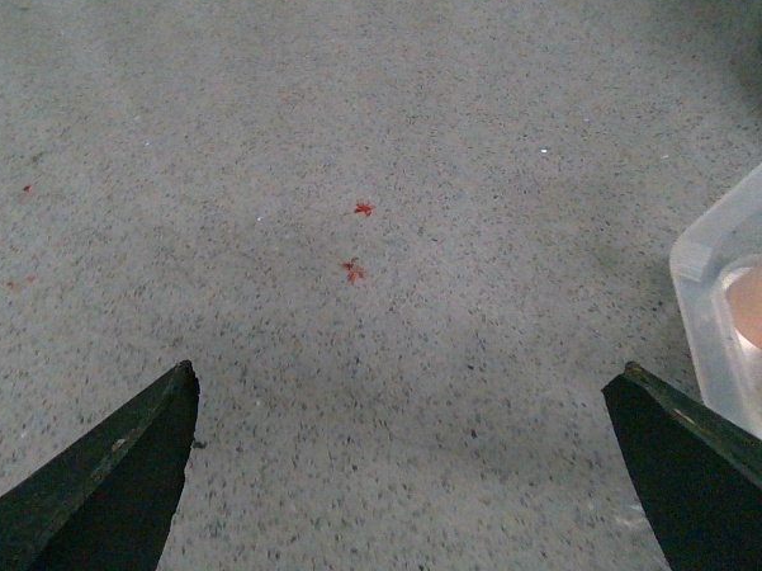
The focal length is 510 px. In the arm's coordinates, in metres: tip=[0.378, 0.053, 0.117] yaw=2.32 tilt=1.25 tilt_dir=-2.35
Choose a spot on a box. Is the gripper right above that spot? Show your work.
Box: at (724, 306)
Where the gripper would land: (418, 554)
Offset right in the image: about 0.142 m
Offset up in the image: about 0.084 m
Image right, in the arm's axes = (cos(yaw), sin(yaw)) = (cos(2.32), sin(2.32)) = (-0.681, 0.732)
Image up, in the arm's axes = (-sin(yaw), cos(yaw)) = (-0.732, -0.681)
Move = offset right * image right + offset up * image up = 0.142 * (-0.681, 0.732) + 0.084 * (-0.732, -0.681) = (-0.158, 0.047) m
Target = tip + move = (0.378, 0.053) + (-0.158, 0.047) = (0.220, 0.100) m
Length of the move = sqrt((-0.158)^2 + 0.047^2) = 0.165 m
Lined up (within 0.02 m)? 0.165 >= 0.02, so no
